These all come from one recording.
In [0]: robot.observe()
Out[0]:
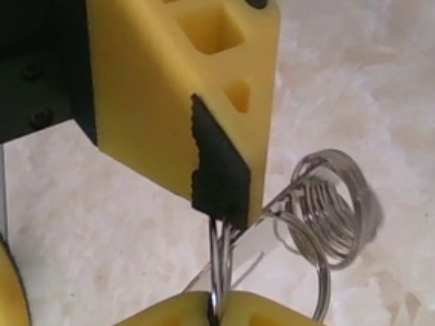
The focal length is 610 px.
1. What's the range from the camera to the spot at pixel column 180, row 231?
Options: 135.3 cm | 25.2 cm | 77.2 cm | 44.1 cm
44.1 cm
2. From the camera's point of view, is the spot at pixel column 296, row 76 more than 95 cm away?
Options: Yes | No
No
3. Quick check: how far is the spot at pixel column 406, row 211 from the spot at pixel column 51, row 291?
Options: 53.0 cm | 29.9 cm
29.9 cm
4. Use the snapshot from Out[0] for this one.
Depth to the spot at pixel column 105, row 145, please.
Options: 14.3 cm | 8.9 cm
14.3 cm
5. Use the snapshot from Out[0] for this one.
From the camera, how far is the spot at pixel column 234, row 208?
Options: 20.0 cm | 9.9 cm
9.9 cm
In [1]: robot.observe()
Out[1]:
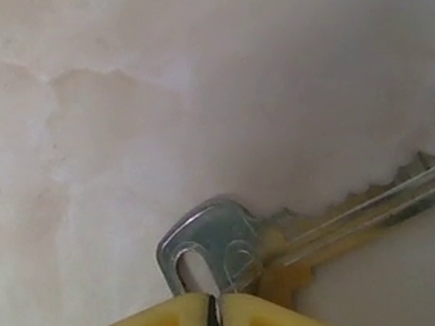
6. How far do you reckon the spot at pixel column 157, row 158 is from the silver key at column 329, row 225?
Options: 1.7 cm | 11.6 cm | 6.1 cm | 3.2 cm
3.2 cm
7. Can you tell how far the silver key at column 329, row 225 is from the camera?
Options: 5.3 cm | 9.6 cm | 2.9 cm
9.6 cm
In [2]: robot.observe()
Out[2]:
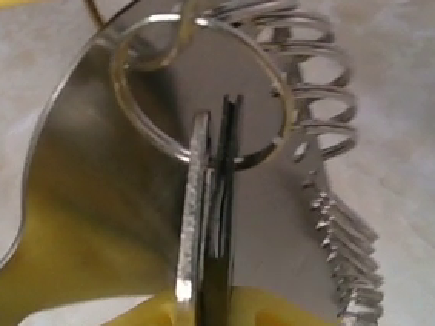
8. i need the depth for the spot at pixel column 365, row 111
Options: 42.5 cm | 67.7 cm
42.5 cm
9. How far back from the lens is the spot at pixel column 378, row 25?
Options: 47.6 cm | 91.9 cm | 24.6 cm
47.6 cm
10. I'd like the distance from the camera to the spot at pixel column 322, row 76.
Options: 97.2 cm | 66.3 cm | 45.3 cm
45.3 cm
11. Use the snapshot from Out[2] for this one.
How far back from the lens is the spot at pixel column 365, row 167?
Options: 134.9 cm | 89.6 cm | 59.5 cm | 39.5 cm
39.5 cm
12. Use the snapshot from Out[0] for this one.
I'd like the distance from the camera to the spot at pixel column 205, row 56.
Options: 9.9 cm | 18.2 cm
9.9 cm
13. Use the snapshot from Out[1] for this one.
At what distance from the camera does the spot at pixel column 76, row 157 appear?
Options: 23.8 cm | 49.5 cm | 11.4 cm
11.4 cm
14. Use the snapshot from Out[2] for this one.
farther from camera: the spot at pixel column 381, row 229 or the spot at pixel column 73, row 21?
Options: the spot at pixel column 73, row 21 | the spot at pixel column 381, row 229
the spot at pixel column 73, row 21
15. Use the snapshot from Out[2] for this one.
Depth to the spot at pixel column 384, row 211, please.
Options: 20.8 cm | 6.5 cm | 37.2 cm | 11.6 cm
37.2 cm
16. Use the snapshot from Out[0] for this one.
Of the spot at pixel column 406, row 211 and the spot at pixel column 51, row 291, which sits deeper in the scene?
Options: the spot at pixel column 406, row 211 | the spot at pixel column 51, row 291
the spot at pixel column 51, row 291
